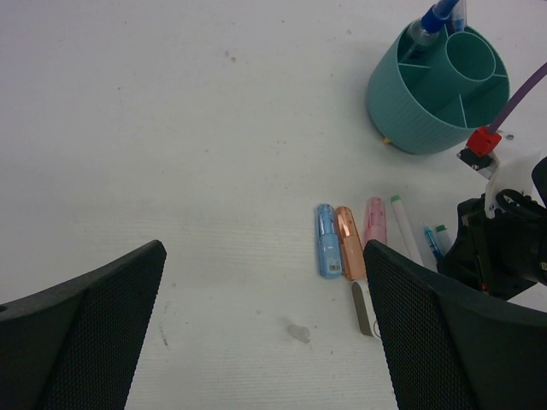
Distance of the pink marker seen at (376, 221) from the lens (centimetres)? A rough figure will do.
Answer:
40
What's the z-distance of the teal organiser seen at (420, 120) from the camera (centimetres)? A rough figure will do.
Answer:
36
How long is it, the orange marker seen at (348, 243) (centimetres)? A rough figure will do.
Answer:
8
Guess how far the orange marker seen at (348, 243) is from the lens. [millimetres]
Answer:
382
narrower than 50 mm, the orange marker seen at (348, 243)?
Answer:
Yep
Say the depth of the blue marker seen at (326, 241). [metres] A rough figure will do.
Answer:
0.38
